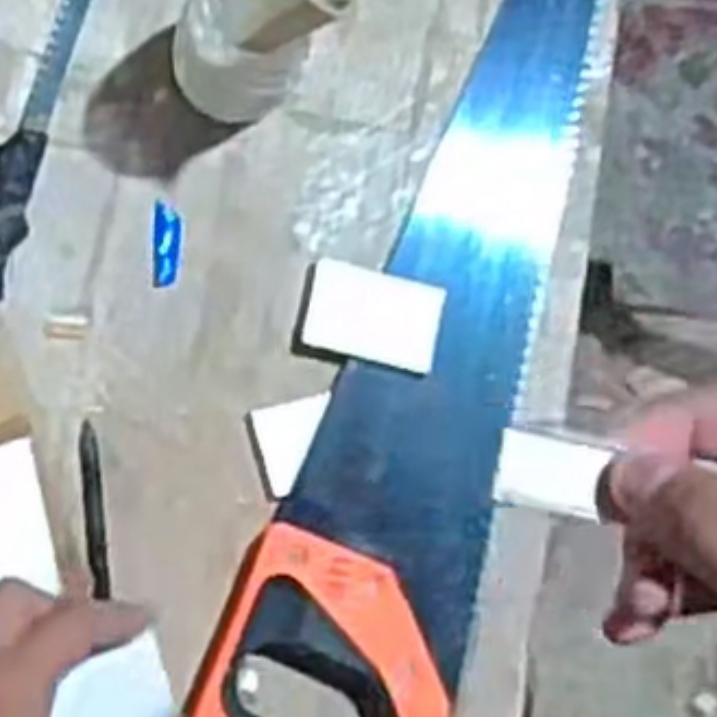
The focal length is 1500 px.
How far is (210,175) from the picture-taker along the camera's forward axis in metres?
0.733

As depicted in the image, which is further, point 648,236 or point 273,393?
point 648,236

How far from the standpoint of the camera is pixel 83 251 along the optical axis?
0.718 m

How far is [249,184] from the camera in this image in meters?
0.736

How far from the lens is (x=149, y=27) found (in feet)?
2.418

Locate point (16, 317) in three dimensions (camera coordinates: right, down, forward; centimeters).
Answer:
(-16.3, -2.0, 70.8)

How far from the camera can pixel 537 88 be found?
2.515 feet

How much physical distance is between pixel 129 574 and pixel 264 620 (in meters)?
0.067

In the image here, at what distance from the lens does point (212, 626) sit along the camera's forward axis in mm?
704

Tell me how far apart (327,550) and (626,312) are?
73.5cm

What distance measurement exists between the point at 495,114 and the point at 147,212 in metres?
0.184

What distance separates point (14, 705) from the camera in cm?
49.8

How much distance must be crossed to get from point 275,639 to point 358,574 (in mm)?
49

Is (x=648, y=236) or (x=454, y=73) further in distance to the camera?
(x=648, y=236)

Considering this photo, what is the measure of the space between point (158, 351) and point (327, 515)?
11.3 centimetres

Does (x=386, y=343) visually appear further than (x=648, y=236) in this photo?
No

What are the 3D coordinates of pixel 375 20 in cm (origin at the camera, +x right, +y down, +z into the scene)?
(0.9, -17.2, 75.5)

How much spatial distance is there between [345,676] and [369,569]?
0.050 meters

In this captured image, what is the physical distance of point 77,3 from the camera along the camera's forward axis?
73.2 centimetres

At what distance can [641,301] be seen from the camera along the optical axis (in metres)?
1.379

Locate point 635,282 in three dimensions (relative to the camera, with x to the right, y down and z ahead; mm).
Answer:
(251, -70, 1373)
